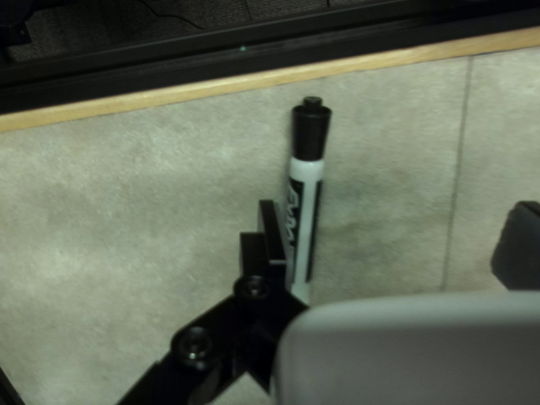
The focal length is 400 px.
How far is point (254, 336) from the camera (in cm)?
10.3
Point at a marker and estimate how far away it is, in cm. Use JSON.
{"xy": [312, 114], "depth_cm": 18.2}
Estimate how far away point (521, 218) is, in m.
0.140
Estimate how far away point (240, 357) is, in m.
0.103
